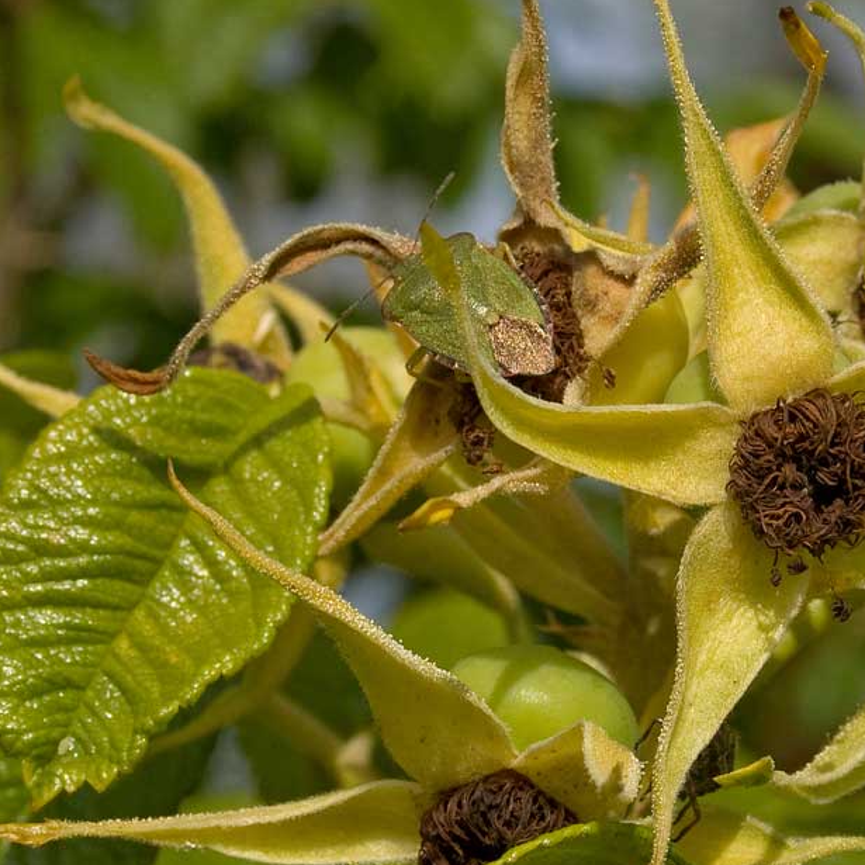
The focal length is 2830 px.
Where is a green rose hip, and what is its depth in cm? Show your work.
Pixel: (546, 692)
Edge pixels: (453, 665), (637, 720)
Apparent span = sqrt((637 - 453)**2 + (720 - 665)**2) = 192 px
Real span ~ 1.1 cm
Distance from the camera = focal length * real span / apparent span = 2830 * 1.1 / 192 = 16.2 cm
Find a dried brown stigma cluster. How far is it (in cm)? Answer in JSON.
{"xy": [812, 473], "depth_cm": 15.8}
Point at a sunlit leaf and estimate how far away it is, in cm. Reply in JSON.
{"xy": [130, 568], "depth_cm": 16.5}
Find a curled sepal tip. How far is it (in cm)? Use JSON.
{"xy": [739, 248], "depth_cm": 16.0}
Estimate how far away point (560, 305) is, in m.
0.165
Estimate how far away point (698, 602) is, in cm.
16.1
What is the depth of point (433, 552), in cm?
18.7
